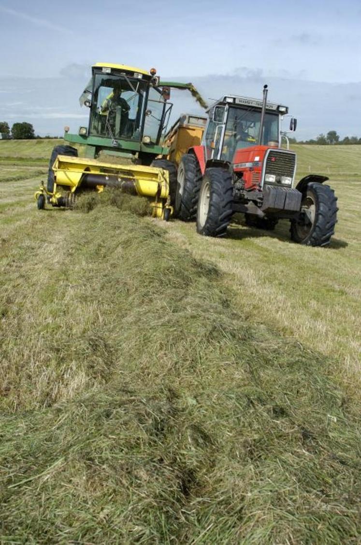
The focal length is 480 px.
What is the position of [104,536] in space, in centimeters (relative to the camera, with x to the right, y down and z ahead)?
(-27, 93, 171)

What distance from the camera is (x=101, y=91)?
10.9m

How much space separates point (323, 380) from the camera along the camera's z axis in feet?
10.3

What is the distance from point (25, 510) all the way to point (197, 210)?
7707 mm

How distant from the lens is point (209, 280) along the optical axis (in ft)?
18.0

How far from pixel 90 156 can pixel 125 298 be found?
748 centimetres

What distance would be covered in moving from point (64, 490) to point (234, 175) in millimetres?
8022

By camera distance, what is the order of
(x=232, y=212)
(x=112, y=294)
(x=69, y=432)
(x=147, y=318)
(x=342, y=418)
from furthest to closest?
(x=232, y=212) > (x=112, y=294) > (x=147, y=318) > (x=342, y=418) > (x=69, y=432)

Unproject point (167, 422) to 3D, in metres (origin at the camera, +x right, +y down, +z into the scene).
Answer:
(-0.06, 0.72, 2.34)

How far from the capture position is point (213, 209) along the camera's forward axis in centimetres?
820

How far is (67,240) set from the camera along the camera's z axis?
6.94 metres

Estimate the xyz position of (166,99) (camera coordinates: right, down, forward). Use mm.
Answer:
(-320, -4089, 11453)

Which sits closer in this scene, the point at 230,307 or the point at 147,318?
the point at 147,318

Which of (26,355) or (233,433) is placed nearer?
(233,433)

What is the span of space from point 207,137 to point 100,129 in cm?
271

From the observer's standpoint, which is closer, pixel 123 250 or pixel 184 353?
pixel 184 353

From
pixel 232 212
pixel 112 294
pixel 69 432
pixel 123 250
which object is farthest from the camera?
pixel 232 212

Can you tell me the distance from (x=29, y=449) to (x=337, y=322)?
10.8 feet

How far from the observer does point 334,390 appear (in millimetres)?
3020

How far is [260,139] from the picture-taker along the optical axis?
29.1 ft

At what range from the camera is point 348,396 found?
3088 mm

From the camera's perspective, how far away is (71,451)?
2055 millimetres

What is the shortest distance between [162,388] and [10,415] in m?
0.81
